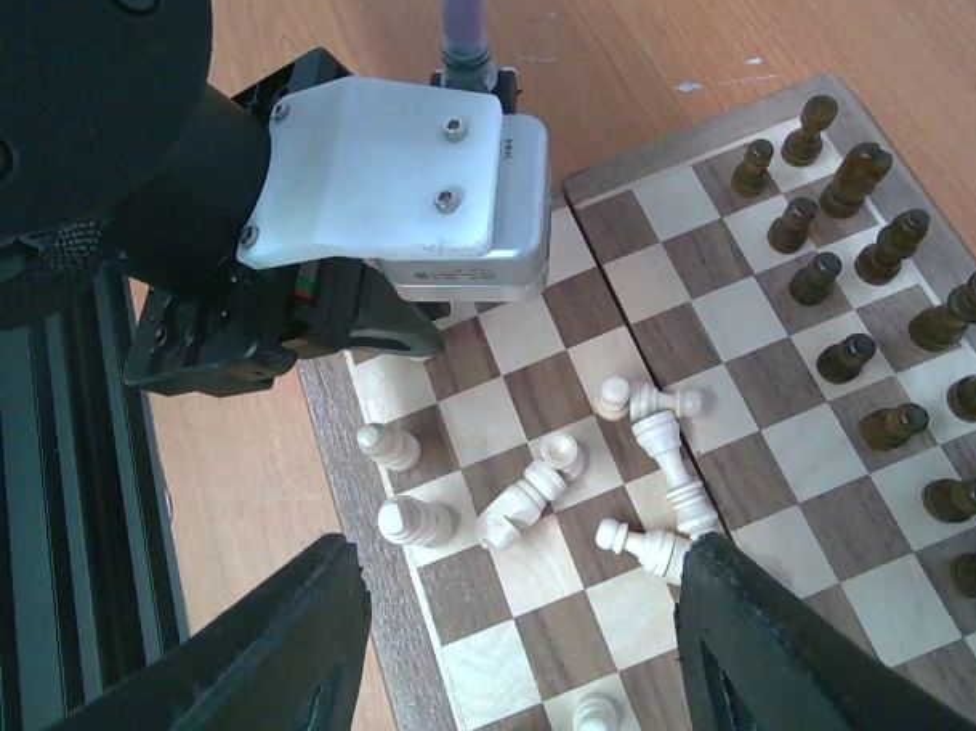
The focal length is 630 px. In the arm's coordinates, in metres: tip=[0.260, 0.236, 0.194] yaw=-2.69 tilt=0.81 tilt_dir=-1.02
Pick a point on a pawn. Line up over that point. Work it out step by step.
Pawn: at (842, 361)
Going straight down, the gripper lands at: (564, 574)
Gap right in the image ≈ 0.108 m
Gap up in the image ≈ 0.076 m
Image right, in the arm's axes = (cos(yaw), sin(yaw)) = (cos(-2.69), sin(-2.69)) = (-0.900, -0.436)
Image up, in the arm's axes = (-sin(yaw), cos(yaw)) = (0.436, -0.900)
Move = gap right × image right + gap up × image up = 0.108 × (-0.900, -0.436) + 0.076 × (0.436, -0.900) = (-0.064, -0.115) m
Target = tip + move = (0.260, 0.236) + (-0.064, -0.115) = (0.196, 0.121) m
Distance to move = √((-0.064)² + (-0.115)²) = 0.132 m
Lined up already (within 0.02 m)? 0.132 ≥ 0.02, so no
